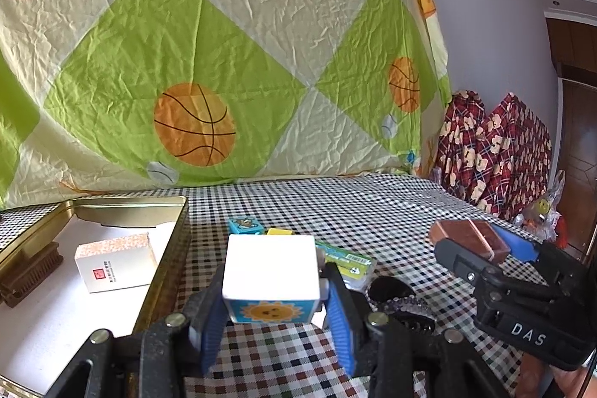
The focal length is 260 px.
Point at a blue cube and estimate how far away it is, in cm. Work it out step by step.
Pixel: (240, 225)
Endpoints: (228, 225), (262, 225)
Apparent size = 262 - 228 = 34 px
True size ≈ 4.0 cm
Depth = focal length * true size / apparent size = 260 * 4.0 / 34 = 30.6 cm
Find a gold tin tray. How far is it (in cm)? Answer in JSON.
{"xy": [102, 209], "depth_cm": 31.2}
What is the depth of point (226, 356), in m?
0.163
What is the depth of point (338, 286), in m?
0.095
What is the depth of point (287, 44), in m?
0.461
